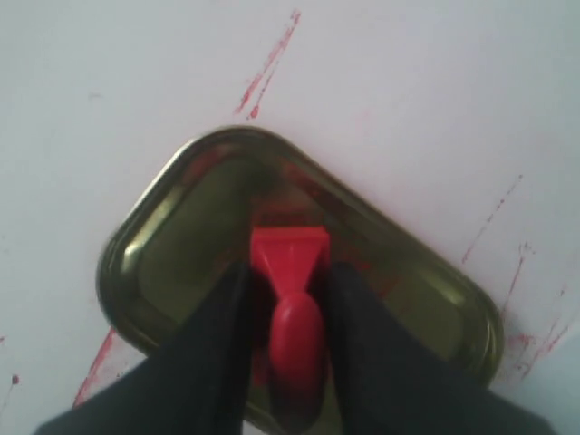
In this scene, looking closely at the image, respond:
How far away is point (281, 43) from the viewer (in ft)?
0.47

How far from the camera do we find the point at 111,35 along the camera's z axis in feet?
0.46

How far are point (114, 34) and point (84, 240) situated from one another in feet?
0.22

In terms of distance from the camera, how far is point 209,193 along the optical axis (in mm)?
148

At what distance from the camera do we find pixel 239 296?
0.323 feet

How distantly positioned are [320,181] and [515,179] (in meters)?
0.07

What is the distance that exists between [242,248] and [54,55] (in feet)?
0.28

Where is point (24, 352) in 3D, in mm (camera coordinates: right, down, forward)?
(-89, 51, 151)

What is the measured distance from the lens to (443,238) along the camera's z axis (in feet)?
0.51

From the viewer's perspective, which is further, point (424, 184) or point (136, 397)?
point (424, 184)

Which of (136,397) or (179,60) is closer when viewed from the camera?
(136,397)

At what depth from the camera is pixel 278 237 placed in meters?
0.11

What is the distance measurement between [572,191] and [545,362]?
0.205ft

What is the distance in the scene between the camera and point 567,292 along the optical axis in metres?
0.16

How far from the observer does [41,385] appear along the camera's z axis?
0.501ft

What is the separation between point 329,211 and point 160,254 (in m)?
0.06

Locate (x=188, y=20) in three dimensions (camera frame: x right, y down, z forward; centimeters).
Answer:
(-3.1, -5.6, 14.1)

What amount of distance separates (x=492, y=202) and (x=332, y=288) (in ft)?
0.26

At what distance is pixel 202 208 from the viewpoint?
5.83 inches

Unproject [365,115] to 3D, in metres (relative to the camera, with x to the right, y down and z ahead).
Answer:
(0.025, -0.027, 0.148)

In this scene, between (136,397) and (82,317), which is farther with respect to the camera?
(82,317)
